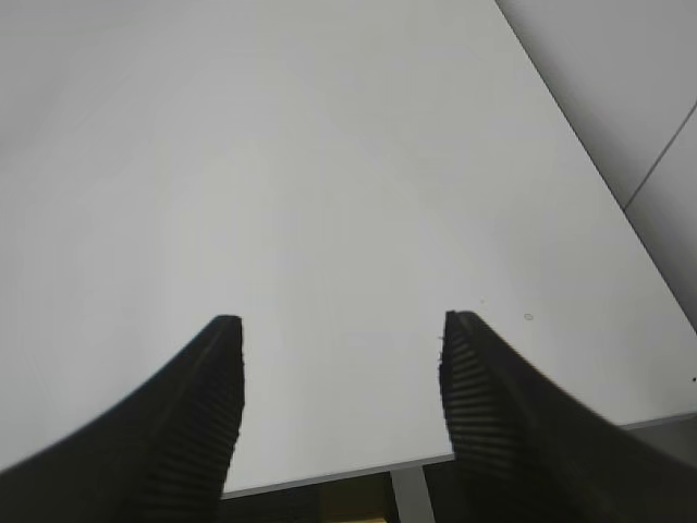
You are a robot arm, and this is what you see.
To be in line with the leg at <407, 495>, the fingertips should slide 4.7 cm to the right.
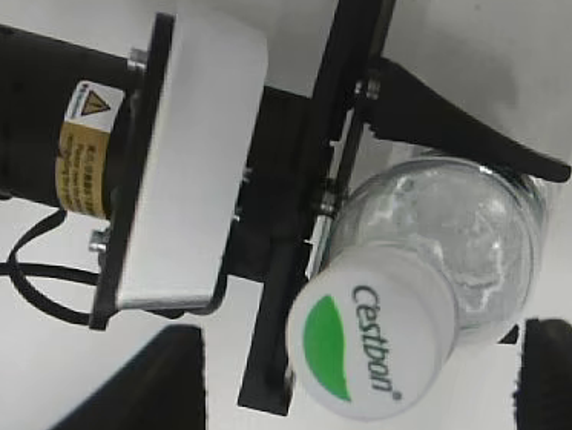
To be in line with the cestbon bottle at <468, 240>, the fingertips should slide 2.9 cm to the right.
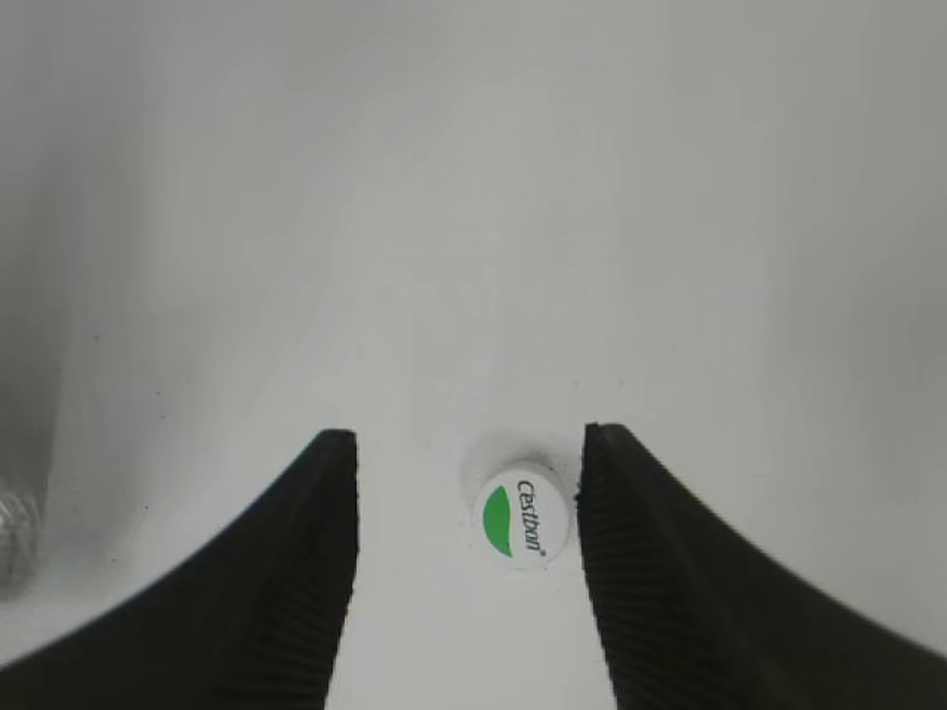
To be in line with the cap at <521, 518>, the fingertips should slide 1.7 cm to the right.
